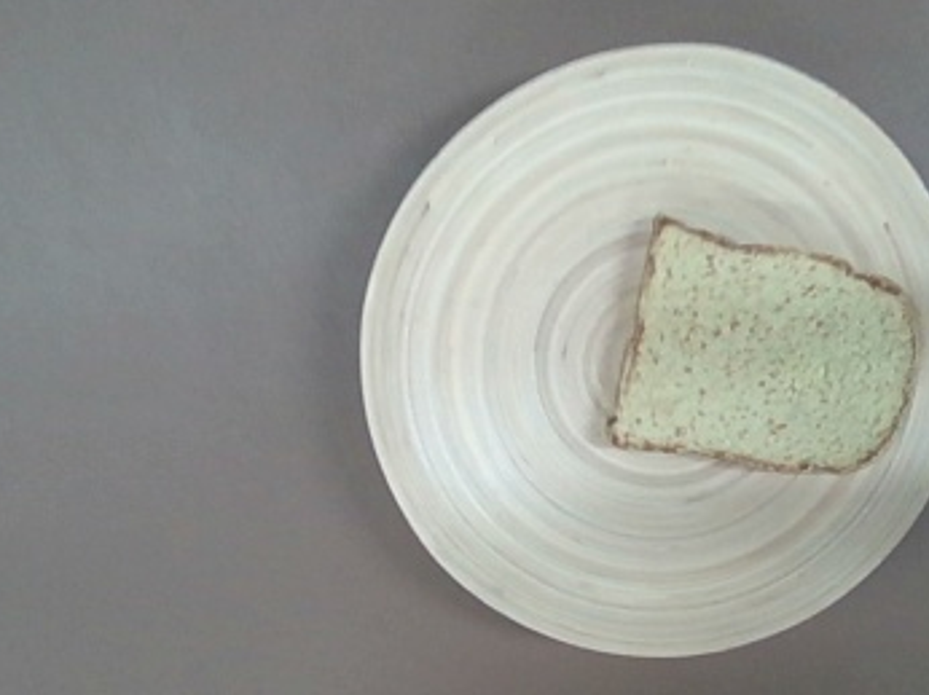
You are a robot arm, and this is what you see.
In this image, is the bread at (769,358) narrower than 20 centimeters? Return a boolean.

true

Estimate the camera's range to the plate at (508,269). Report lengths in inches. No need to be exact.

21 inches

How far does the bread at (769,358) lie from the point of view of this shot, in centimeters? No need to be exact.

53 centimeters

